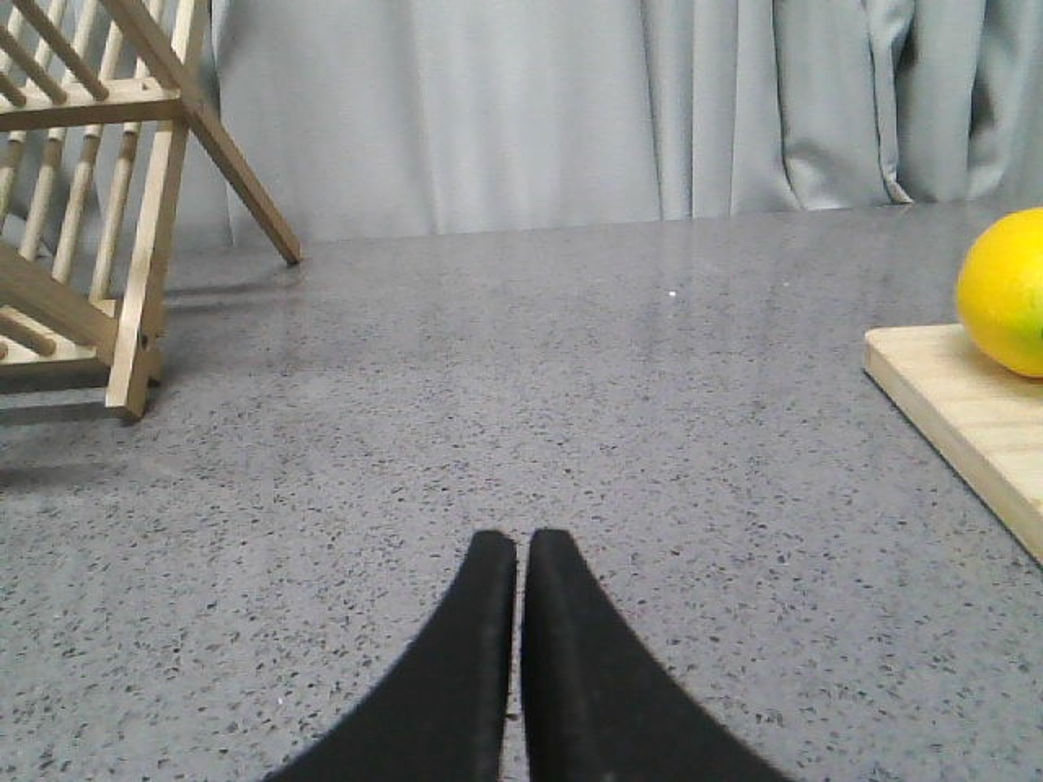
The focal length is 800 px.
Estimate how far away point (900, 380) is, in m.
0.338
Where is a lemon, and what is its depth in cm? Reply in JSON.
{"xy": [1009, 294], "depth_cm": 29.8}
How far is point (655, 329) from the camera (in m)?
0.453
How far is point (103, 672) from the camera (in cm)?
23.5
